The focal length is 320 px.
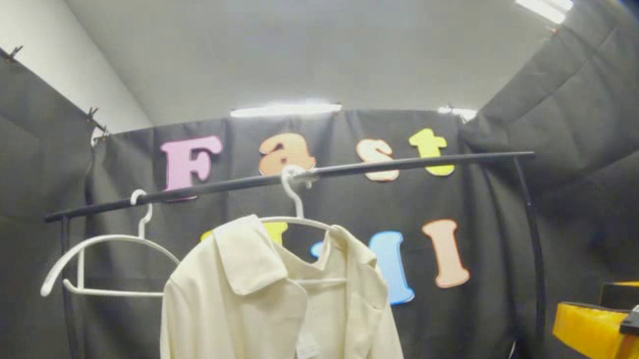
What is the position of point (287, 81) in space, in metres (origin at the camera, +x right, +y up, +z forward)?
(-0.259, 1.057, 2.850)

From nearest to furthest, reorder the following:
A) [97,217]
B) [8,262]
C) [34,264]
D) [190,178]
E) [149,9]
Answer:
[8,262] < [34,264] < [97,217] < [190,178] < [149,9]

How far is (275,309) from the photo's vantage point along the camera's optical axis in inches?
13.34

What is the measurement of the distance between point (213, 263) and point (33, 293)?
31.65 inches

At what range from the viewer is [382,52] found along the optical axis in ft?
8.423

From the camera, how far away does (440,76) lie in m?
2.748

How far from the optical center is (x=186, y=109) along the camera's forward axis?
293.7cm

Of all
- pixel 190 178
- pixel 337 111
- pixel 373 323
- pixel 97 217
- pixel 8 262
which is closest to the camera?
pixel 373 323

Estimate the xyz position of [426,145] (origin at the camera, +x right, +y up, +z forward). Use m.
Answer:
(0.496, 0.187, 1.387)

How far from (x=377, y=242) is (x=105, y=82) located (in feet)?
8.032

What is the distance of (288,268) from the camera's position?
1.361ft

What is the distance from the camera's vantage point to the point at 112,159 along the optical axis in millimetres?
1197

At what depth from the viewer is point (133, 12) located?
1856 millimetres

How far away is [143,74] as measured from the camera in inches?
95.95

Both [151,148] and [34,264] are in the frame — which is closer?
[34,264]

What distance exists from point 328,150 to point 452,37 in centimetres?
200.6

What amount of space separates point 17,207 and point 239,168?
0.880 meters

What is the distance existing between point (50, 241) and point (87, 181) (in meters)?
0.433

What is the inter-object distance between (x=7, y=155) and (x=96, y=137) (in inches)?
24.84

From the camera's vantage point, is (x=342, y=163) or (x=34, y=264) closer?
(x=34, y=264)

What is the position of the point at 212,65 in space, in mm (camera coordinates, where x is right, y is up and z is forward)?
(-878, 1200, 2542)

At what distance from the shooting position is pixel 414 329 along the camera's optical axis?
93.4 cm
